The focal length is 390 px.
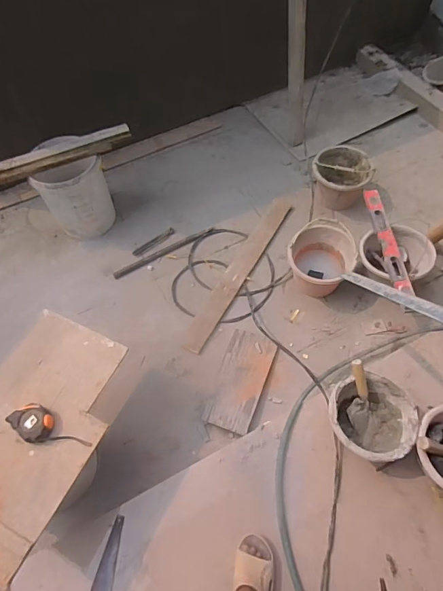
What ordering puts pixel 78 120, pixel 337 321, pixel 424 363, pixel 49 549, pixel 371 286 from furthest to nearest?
pixel 78 120
pixel 337 321
pixel 424 363
pixel 49 549
pixel 371 286

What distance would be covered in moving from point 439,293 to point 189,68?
5.934 ft

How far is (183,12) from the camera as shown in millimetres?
2082

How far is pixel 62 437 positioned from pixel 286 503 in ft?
2.24

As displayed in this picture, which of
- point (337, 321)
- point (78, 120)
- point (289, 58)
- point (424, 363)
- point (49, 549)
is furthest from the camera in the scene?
point (78, 120)

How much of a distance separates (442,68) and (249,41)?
1045 millimetres

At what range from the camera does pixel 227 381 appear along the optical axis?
145.3cm

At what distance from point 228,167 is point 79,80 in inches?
34.82

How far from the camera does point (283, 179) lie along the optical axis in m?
1.96

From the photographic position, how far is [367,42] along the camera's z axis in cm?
234.8

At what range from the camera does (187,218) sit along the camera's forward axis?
1860 millimetres

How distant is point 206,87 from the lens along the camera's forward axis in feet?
7.70

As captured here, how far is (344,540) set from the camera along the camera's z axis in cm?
114.5

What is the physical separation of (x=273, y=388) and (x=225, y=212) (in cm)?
86.0

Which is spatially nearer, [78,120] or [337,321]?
[337,321]

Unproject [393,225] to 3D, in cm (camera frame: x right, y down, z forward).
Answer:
(68.3, -27.7, 157.0)

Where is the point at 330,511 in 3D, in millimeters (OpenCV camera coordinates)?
(326, 645, 1179)

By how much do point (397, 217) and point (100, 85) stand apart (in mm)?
1661

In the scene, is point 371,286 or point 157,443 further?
point 157,443

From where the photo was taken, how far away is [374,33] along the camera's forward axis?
7.632ft

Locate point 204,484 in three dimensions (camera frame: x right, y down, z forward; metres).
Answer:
(-0.051, 0.584, 1.217)

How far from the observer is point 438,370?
139.1 cm

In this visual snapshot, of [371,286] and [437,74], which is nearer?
[371,286]
